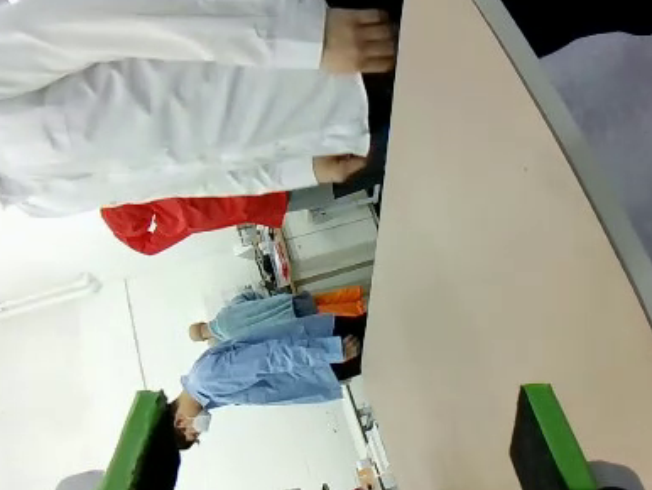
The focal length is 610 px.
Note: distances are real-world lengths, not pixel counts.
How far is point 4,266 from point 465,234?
5.30m

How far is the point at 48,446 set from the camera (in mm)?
4450

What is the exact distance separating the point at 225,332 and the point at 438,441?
11.678 ft

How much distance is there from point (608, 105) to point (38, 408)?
476.8cm

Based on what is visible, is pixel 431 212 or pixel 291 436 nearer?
pixel 431 212

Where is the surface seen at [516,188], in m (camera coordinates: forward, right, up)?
(0.337, 0.108, 0.032)

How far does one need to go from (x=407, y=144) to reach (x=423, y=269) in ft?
0.45

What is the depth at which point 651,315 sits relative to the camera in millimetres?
236

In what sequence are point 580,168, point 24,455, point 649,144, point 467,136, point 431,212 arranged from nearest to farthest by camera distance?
1. point 580,168
2. point 467,136
3. point 431,212
4. point 649,144
5. point 24,455

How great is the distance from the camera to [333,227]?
14.858 ft

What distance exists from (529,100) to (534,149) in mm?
26

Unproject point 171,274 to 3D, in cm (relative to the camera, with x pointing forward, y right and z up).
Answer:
(544.5, -140.5, -26.8)

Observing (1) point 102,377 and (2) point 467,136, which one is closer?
(2) point 467,136

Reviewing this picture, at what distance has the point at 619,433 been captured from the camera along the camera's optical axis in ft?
0.92

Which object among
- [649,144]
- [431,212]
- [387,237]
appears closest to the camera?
[431,212]

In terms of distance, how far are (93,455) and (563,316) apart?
493.5 cm

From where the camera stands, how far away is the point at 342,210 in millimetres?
4513

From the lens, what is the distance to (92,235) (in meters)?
5.06

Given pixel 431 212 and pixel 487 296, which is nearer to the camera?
pixel 487 296

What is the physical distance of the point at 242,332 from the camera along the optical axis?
165.73 inches

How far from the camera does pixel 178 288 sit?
539.2 cm

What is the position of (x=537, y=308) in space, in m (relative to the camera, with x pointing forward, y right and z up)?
(0.348, 0.126, -0.038)

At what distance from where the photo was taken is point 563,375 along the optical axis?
0.33 metres
